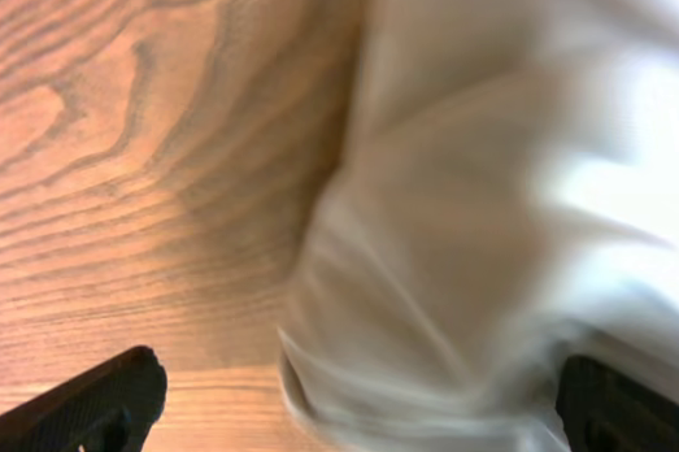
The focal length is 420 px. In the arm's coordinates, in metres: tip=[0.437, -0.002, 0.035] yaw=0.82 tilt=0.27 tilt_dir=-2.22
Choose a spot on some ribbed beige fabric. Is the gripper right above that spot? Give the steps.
Ribbed beige fabric: at (430, 334)
Where the gripper would land: (387, 287)
Offset right in the picture ~ 0.014 m
Offset up in the picture ~ -0.012 m
Picture right, in the arm's axes = (cos(yaw), sin(yaw)) = (cos(0.82), sin(0.82)) = (0.682, 0.731)
Picture up, in the arm's axes = (-sin(yaw), cos(yaw)) = (-0.731, 0.682)
Move = offset right * picture right + offset up * picture up = 0.014 * (0.682, 0.731) + (-0.012) * (-0.731, 0.682) = (0.018, 0.002) m
Goal = tip + move = (0.437, -0.002) + (0.018, 0.002) = (0.455, 0.000) m
Distance to move = sqrt(0.018**2 + 0.002**2) = 0.018 m
Lined up (within 0.02 m)? 0.018 < 0.02, so yes
